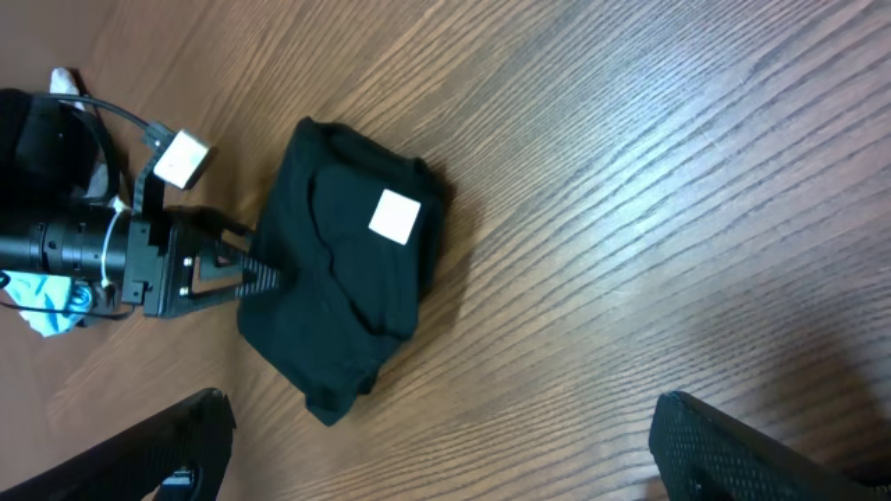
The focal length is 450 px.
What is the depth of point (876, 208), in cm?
20.9
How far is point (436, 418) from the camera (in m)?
0.35
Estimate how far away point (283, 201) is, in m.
0.39
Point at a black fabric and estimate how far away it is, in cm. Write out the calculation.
Location: (329, 326)
Endpoints: (295, 384), (385, 148)
Size in the image = √((385 - 295)² + (384 - 148)²) = 253 px
True size ≈ 21.9 cm
Distance from the camera = focal length × true size / size in the image = 450 × 21.9 / 253 = 39.0 cm
